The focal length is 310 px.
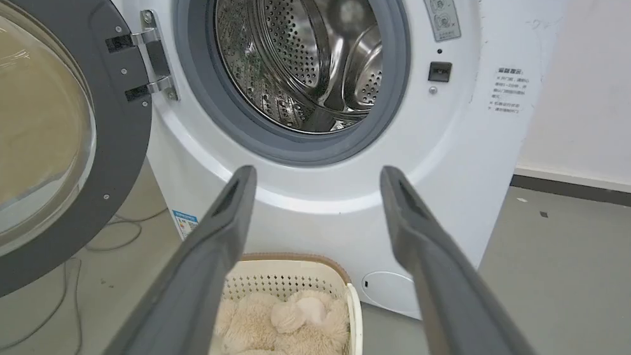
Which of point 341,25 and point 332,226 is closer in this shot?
point 332,226

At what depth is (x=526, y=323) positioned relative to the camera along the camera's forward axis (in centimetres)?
60.1

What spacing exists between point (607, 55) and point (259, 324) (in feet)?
2.97

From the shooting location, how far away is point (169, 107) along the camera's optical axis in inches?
20.88

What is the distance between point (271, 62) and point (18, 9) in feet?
1.59

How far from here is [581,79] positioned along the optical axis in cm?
70.7

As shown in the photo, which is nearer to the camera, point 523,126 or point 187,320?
point 187,320

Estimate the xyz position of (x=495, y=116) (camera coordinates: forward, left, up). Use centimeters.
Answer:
(32.7, -19.0, 6.4)

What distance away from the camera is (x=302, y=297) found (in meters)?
0.54

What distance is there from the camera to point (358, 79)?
75.9cm

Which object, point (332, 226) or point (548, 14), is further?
point (332, 226)

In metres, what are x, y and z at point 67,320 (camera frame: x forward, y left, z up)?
(0.649, 0.523, -0.301)

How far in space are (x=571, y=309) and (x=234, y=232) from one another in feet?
2.57

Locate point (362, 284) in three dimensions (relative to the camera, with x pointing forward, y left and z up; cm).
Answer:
(58.1, -8.5, -19.4)

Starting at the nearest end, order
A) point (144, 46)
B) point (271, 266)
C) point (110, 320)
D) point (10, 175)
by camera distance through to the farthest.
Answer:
point (10, 175) < point (144, 46) < point (271, 266) < point (110, 320)

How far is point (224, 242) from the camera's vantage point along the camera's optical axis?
0.281 feet

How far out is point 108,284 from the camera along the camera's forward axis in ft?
2.36

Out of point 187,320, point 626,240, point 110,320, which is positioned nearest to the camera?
point 187,320

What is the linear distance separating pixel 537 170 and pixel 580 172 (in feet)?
0.33

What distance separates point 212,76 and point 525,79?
1.414 feet

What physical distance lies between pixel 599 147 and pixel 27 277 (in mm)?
1184

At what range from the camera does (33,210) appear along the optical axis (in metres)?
0.39

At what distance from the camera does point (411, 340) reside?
588 mm
